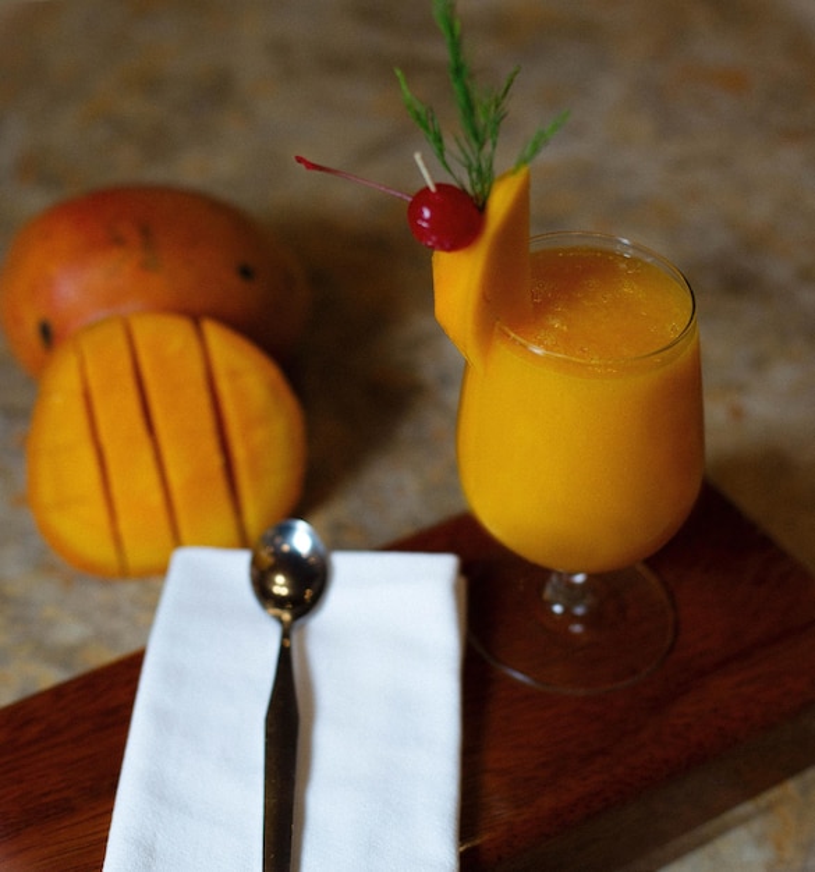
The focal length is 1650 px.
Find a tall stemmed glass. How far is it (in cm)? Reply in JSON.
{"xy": [584, 463], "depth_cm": 50.5}
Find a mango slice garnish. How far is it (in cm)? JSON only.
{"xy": [486, 269], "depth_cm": 47.4}
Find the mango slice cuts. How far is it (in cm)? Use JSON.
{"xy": [160, 443], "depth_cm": 61.7}
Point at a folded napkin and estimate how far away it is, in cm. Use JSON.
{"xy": [342, 715], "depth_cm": 53.5}
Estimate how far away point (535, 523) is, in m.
0.524
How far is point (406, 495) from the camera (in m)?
0.690
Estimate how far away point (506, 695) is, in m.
0.555
